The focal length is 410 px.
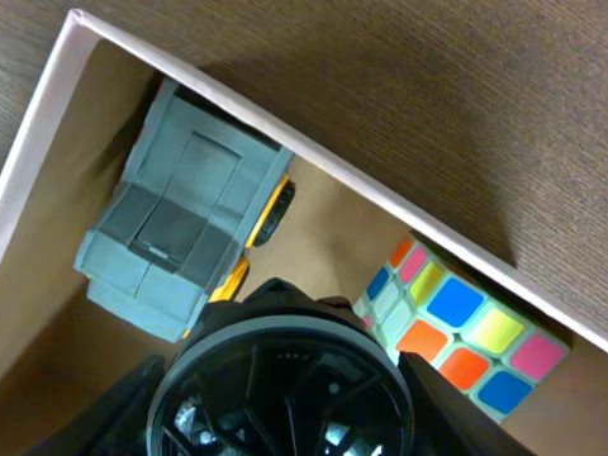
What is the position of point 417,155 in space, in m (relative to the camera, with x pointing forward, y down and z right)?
(0.197, -0.034, 0.053)

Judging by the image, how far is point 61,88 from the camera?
0.093 metres

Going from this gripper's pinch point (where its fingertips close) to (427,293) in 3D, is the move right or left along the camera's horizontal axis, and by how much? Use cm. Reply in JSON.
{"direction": "right", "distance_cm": 5.3}

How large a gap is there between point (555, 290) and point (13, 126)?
0.282m

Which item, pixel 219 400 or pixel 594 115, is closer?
pixel 219 400

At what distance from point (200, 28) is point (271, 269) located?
11.8 cm

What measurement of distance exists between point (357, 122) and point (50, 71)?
0.134 m

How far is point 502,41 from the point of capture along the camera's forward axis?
7.29 inches

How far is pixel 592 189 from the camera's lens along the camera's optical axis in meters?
0.202

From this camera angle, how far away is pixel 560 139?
0.196m

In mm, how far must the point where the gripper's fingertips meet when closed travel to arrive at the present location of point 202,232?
58

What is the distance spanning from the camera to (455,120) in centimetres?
19.3

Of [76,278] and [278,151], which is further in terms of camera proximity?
[76,278]

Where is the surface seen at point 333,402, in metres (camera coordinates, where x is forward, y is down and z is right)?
(0.081, 0.034, 0.006)

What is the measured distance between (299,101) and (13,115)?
0.141m

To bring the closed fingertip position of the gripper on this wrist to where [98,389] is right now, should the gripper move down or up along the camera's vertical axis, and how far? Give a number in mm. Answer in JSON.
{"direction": "down", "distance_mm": 57}

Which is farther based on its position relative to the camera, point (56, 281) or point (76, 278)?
point (76, 278)

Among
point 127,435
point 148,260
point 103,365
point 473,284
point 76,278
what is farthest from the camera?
point 103,365

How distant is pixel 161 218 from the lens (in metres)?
0.132

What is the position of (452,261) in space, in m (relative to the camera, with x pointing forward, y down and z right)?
(0.160, 0.013, 0.056)

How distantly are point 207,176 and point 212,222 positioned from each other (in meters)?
0.015

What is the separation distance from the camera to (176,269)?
12.8 centimetres

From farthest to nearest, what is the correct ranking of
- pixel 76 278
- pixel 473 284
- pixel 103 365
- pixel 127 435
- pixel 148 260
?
1. pixel 103 365
2. pixel 76 278
3. pixel 473 284
4. pixel 148 260
5. pixel 127 435

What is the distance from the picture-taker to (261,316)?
0.082 meters

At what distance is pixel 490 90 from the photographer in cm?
19.0

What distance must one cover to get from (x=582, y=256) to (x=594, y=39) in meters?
0.098

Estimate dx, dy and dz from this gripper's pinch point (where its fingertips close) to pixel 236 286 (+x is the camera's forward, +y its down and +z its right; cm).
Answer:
(8.5, -0.9, -2.2)
